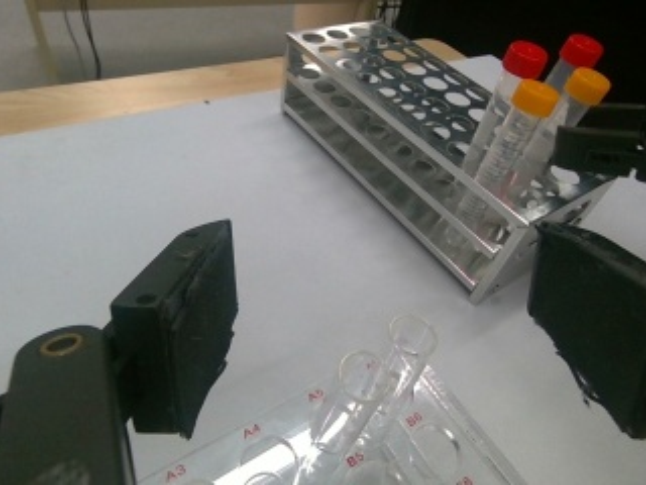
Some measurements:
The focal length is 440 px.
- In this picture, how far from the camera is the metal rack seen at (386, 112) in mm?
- The camera is 285 mm from the metal rack seen at (386, 112).
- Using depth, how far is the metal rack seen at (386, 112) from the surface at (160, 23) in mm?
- Approximately 2281 mm.
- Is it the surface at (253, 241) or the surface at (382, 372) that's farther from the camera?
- the surface at (253, 241)
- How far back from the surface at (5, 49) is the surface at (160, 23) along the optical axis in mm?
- The surface at (160, 23) sits 392 mm further back.
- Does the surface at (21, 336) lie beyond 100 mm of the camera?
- yes
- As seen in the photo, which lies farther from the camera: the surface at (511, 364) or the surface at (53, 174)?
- It would be the surface at (53, 174).
